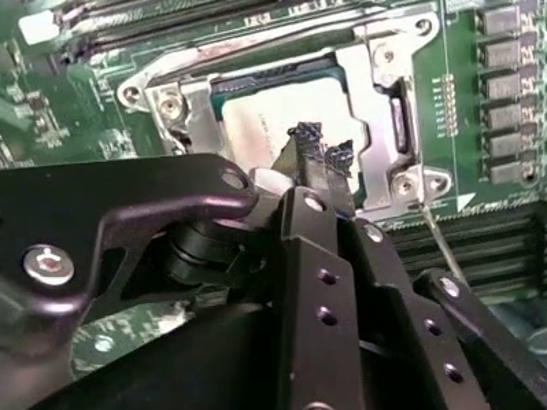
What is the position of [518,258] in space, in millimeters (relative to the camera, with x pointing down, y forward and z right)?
(20, 206, 93)

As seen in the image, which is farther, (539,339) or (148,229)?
(539,339)

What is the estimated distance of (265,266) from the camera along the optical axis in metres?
0.109

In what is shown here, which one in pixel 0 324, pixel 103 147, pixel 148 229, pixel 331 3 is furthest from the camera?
pixel 103 147

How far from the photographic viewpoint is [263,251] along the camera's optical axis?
0.375 feet

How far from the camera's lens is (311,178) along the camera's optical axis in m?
0.139

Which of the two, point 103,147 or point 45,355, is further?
point 103,147

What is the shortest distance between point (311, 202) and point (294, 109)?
5.6 cm

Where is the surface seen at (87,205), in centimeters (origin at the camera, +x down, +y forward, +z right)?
(0.0, 8.5, -2.9)

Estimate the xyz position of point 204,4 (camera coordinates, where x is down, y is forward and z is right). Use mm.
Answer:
(-59, 160, -20)

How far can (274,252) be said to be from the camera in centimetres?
10.5

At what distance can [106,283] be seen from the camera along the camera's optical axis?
0.309 feet

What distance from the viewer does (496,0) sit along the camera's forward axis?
161mm

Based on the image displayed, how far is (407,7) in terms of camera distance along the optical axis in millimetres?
162

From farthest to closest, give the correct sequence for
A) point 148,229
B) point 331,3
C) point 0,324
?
point 331,3 > point 148,229 > point 0,324

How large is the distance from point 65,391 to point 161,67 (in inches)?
5.00

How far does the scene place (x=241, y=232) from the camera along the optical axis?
4.35 inches

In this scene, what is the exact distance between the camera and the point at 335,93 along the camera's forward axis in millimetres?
168

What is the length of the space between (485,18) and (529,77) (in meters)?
0.028

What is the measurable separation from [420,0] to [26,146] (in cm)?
13.8

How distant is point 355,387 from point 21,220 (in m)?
0.051

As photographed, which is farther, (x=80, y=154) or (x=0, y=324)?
(x=80, y=154)

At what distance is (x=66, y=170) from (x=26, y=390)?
0.037 metres
